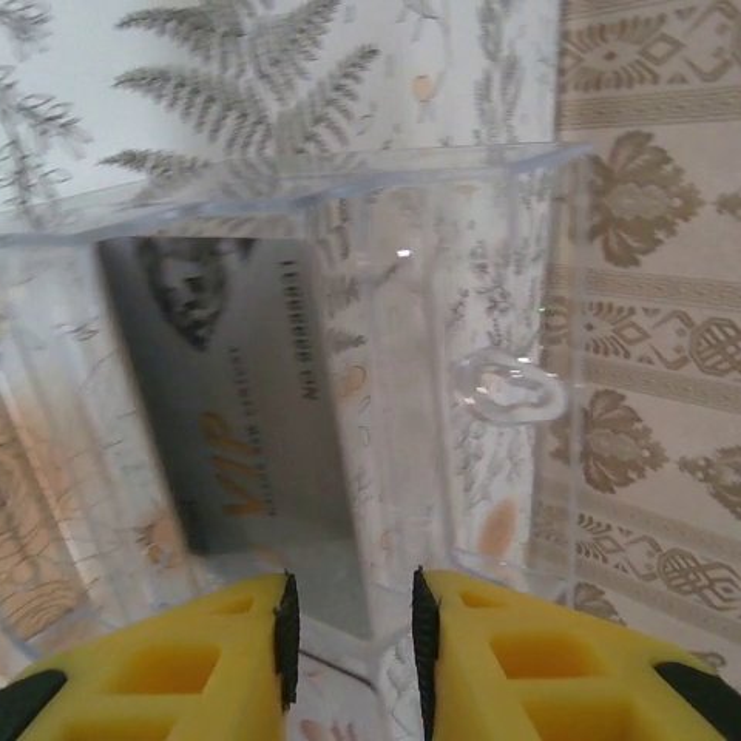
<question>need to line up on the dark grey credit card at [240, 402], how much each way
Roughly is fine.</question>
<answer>left by 22 millimetres, then up by 17 millimetres</answer>
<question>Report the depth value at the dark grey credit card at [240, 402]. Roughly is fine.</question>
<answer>115 millimetres</answer>
